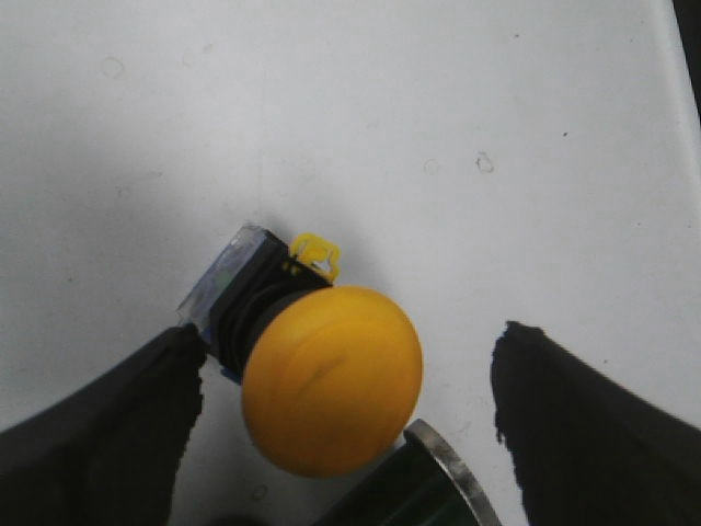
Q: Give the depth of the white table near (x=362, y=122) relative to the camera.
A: 178 mm.
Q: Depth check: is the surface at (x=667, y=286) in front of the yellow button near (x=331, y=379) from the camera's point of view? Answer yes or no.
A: No.
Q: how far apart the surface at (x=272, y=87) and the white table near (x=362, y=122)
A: 32 mm.
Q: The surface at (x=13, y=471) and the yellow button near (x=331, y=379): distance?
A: 54 mm.
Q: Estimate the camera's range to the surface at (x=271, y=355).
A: 99 mm.
